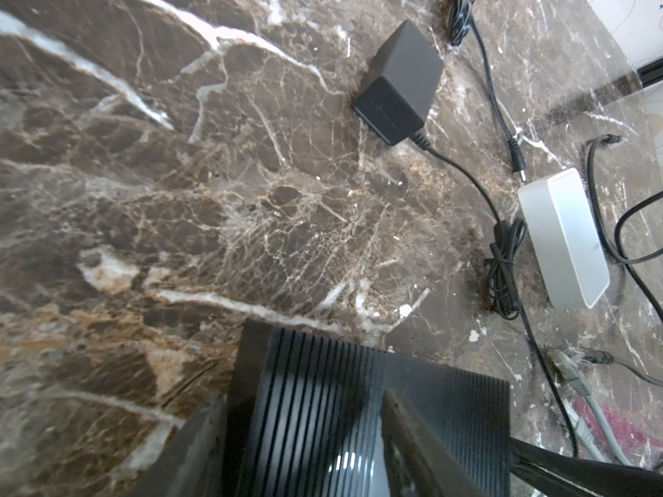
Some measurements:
Estimate depth: the switch near (317, 408). (Unit: mm)
=> Maybe 91 mm.
distance camera point (68, 123)
(Unit: mm)
=> 84 mm from the camera.
At what distance from the camera does point (444, 463) appear (mm)?
=> Roughly 65 mm from the viewpoint.
Work out how far point (331, 352) is from the camera's viewpoint. (Unit: mm)
=> I'd estimate 98 mm.
How far does the camera sit from point (216, 155) (mm)?
=> The depth is 111 mm.
How far away from the viewer does point (91, 45) sit (mm)?
=> Point (91, 45) sits about 90 mm away.
Next: point (231, 403) or point (413, 243), which is closer to the camera?
=> Looks like point (231, 403).
Point (231, 403) is how far from the switch near (317, 408) (mm)?
=> Roughly 29 mm.
